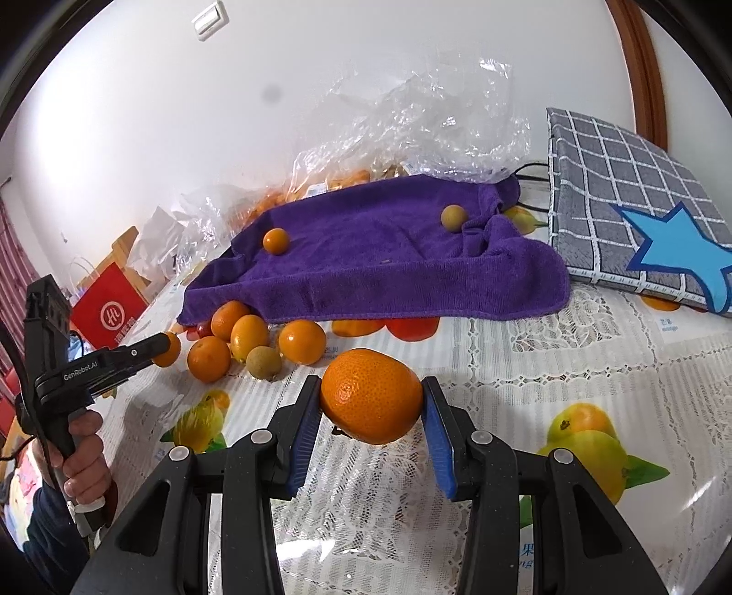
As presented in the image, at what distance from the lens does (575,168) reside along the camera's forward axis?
0.701ft

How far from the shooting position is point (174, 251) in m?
0.534

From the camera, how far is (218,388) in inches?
8.02

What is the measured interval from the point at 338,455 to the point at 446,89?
0.386 m

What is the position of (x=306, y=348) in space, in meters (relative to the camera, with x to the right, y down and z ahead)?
(-0.043, 0.024, 0.182)

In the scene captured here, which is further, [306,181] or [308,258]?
[306,181]

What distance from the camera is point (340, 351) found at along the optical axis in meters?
0.198

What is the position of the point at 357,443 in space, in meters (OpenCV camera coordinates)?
(-0.008, 0.071, 0.141)

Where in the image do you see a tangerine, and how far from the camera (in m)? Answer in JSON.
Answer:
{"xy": [370, 395], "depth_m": 0.099}

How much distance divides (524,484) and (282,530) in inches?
4.67

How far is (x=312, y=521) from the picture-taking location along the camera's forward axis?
4.32 inches

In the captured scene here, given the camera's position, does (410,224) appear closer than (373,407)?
No

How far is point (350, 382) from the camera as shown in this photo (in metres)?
0.103

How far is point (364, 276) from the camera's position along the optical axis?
194 mm

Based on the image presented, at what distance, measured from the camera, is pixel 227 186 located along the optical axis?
458 millimetres

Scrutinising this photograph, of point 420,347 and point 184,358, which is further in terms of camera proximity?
point 184,358

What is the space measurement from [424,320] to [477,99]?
276 millimetres

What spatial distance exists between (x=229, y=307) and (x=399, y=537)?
8.77 inches
